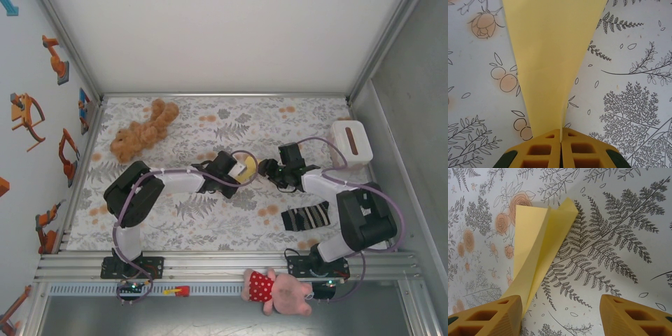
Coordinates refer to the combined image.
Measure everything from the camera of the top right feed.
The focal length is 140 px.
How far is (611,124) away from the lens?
103mm

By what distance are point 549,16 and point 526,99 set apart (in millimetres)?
62

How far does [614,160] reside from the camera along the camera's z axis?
5.5 cm

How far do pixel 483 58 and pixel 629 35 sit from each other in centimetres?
11.3

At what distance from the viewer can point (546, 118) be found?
9.6 cm

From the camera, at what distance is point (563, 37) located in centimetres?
10.0

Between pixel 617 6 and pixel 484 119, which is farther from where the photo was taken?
pixel 617 6

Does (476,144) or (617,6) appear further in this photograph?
(617,6)

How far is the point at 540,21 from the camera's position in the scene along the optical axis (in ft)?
0.324

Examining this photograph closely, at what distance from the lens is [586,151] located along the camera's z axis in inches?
2.86

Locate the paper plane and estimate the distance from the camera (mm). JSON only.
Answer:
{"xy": [549, 52], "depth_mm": 98}

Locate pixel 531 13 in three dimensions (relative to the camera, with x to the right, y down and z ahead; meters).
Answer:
(-0.019, -0.051, 0.098)

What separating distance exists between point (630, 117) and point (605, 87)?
0.030m

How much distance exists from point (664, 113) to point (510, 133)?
11.9 centimetres

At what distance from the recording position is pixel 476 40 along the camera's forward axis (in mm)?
95

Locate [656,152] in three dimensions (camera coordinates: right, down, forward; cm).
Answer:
(7.6, 5.3, 10.6)

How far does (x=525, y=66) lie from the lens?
0.096 metres
